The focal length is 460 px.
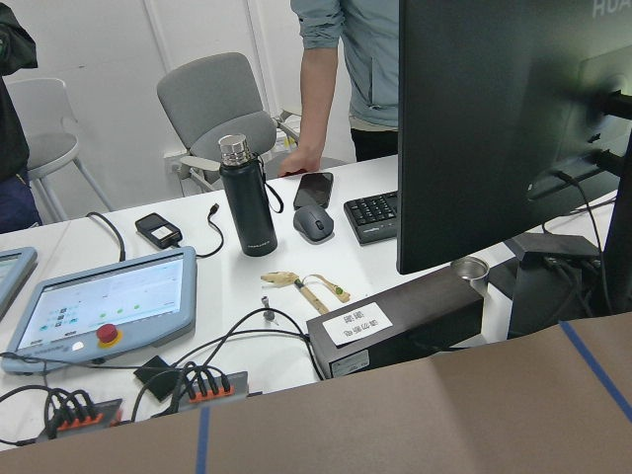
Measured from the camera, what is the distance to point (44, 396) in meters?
0.661

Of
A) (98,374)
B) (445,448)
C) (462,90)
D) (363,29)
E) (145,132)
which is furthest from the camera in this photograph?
(145,132)

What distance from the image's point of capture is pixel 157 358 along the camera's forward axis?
2.201ft

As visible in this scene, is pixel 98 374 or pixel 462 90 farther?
pixel 98 374

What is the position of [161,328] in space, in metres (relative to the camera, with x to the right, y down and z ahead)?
(-0.238, 0.142, 0.698)

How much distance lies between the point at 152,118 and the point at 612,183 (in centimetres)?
201.4

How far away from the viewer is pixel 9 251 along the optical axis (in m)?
0.941

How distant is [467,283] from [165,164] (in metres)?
1.995

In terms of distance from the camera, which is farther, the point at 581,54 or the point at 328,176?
the point at 328,176

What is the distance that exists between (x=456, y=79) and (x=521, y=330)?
341 mm

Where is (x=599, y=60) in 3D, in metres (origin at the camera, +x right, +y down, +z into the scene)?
(0.304, -0.188, 0.489)

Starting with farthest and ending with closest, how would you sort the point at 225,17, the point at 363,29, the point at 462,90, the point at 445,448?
the point at 225,17 > the point at 363,29 > the point at 462,90 > the point at 445,448

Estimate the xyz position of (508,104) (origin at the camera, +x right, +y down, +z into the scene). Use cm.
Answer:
(19.6, -13.5, 46.8)

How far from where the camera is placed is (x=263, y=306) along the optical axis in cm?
74.9

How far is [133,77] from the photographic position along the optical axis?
206.1cm

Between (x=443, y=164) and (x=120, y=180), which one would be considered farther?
(x=120, y=180)

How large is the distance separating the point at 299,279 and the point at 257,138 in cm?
120.5

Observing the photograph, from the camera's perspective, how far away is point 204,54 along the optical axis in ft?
6.794

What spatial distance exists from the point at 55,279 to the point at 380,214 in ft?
2.037

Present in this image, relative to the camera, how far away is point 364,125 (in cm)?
122.5

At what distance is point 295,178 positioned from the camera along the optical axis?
3.600 feet

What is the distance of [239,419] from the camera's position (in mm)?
467

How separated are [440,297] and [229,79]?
4.760 feet
